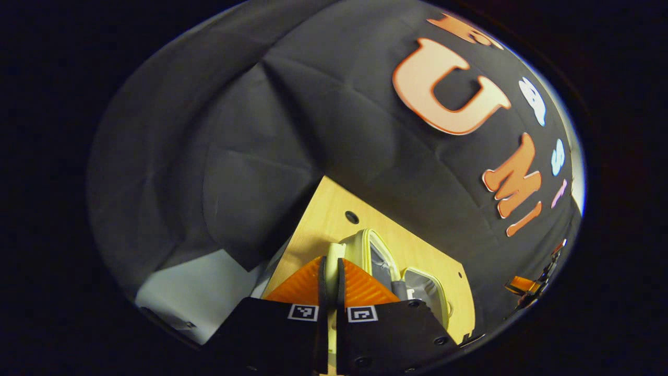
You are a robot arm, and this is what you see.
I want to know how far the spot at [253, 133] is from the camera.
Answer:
46.8 centimetres
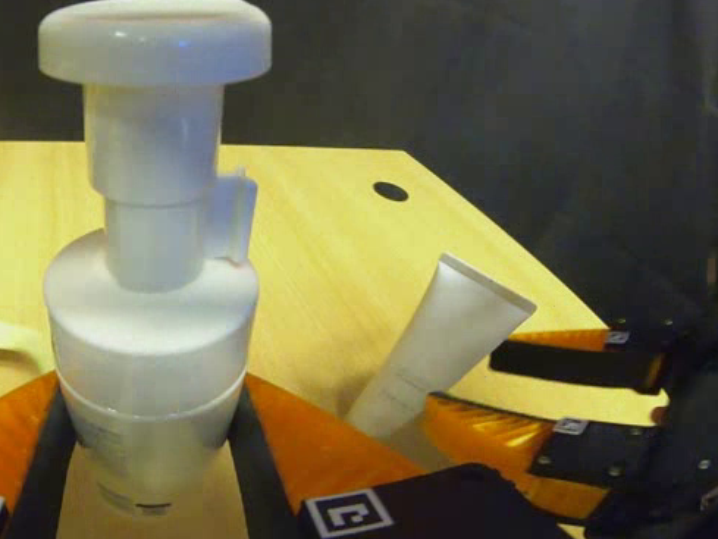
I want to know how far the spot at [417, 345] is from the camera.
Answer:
26.7 centimetres
